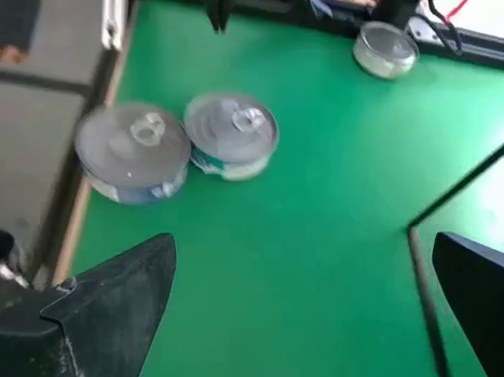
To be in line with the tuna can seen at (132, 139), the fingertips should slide 13.5 cm to the left.
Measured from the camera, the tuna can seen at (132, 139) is 29.0 cm away.
